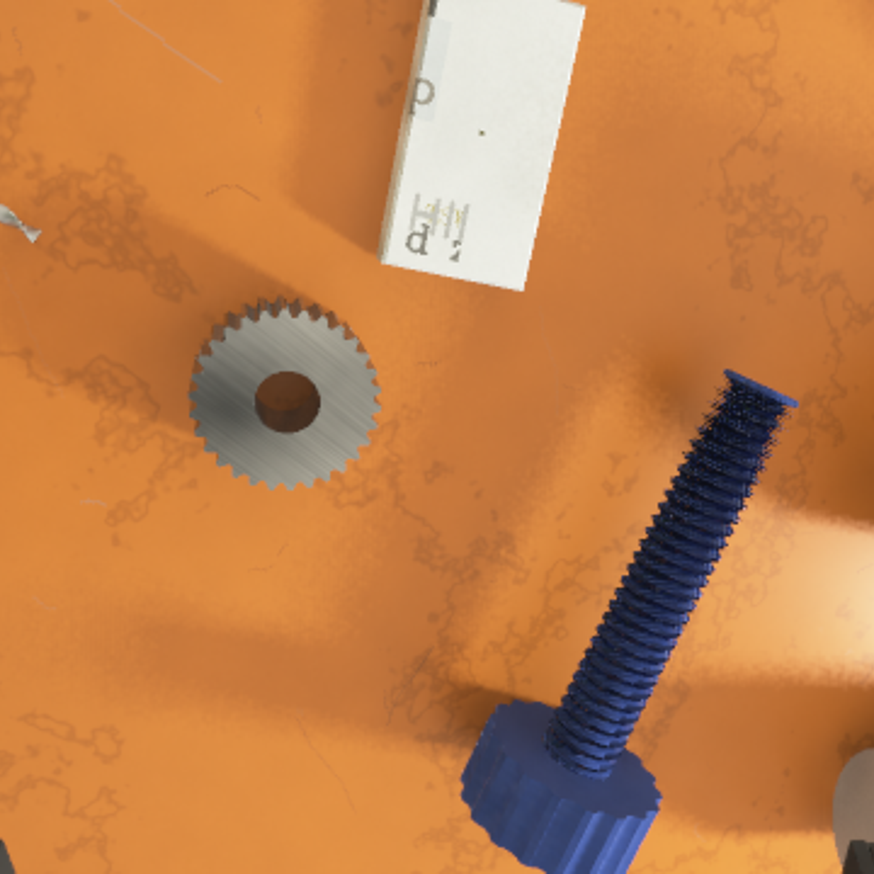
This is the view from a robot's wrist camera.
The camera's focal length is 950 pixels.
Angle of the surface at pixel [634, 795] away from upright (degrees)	0
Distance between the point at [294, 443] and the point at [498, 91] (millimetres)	86
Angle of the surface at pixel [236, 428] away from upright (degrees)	90
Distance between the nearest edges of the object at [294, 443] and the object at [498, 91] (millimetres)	15
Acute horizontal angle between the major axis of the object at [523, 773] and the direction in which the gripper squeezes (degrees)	65
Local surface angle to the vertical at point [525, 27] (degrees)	90
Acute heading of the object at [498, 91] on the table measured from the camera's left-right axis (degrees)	78
